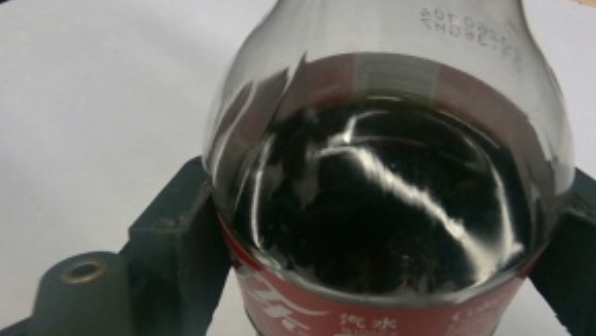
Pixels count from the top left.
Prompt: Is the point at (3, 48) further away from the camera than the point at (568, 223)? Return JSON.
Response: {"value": true}

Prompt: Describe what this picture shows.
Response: A clear bottle with a red label, partly filled with dark liquid, sits between dark gripper fingers over a pale surface.

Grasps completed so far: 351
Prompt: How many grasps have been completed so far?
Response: 351 grasps

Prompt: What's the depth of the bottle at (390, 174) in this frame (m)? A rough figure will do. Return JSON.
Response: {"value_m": 0.06}

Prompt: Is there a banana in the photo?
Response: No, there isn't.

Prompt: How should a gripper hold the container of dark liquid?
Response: Grip it firmly but gently around its sides and keep it upright so the liquid doesn't spill.

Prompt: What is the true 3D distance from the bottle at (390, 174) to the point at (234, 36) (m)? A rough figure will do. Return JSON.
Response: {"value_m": 0.33}

